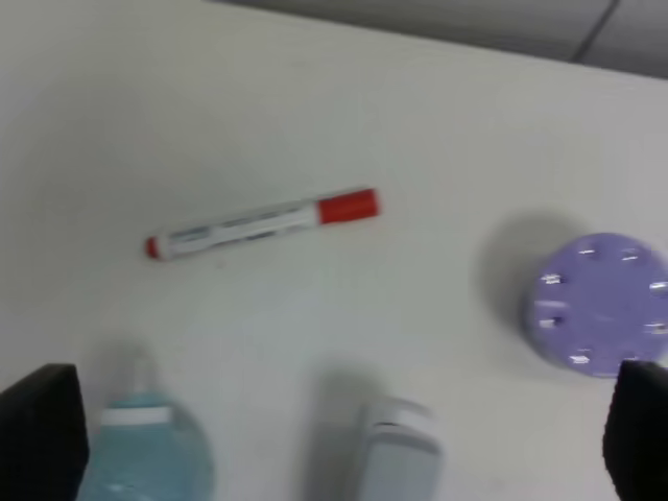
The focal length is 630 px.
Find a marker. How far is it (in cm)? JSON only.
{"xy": [262, 221], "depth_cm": 37.3}
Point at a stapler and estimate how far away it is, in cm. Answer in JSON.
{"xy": [397, 459], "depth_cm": 29.4}
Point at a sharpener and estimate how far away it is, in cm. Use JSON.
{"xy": [147, 459], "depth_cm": 33.2}
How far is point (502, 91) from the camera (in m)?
0.408
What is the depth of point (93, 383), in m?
0.378
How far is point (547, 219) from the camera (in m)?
0.392
